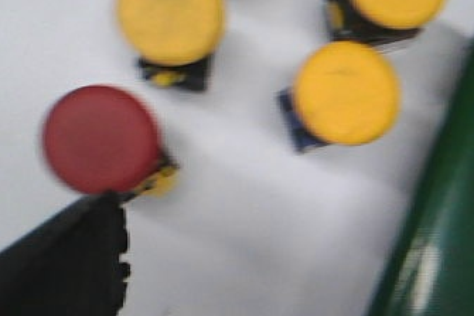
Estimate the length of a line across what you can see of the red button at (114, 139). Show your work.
True size ~ 3.7 cm
Endpoints: (43, 139), (159, 139)
Size in pixels = 159 - 43 = 116 px
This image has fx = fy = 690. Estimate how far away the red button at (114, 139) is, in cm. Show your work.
Distance = focal length * true size / size in pixels = 690 * 3.7 / 116 = 22.0 cm
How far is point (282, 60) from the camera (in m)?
0.325
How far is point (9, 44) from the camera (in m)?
0.308
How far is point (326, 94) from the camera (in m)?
0.249
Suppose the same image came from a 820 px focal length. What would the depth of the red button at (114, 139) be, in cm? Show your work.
Distance = focal length * true size / size in pixels = 820 * 3.7 / 116 = 26.2 cm
